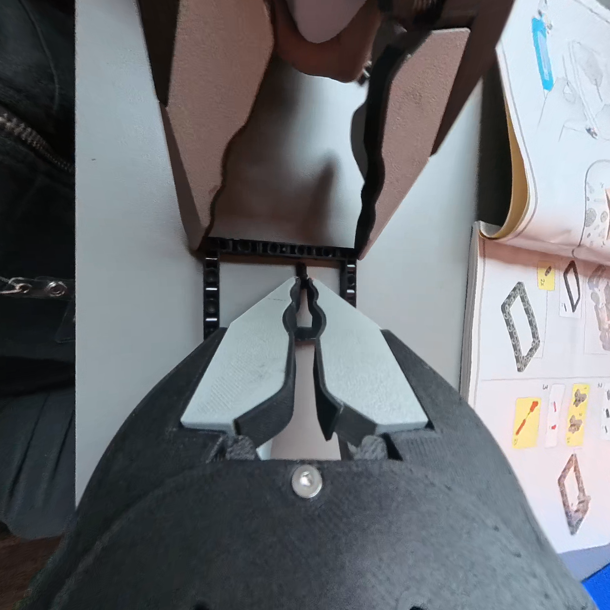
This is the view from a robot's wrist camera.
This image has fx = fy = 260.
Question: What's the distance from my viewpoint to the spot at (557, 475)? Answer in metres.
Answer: Close to 0.222 metres.

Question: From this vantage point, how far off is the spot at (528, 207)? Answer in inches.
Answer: That's 6.3 inches.

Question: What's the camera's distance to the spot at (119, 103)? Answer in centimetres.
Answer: The depth is 12.6 centimetres.

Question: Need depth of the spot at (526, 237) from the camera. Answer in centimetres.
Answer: Roughly 17.4 centimetres.

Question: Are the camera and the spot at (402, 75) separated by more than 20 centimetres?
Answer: no

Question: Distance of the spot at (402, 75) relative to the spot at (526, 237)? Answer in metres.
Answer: Straight line: 0.149 metres.

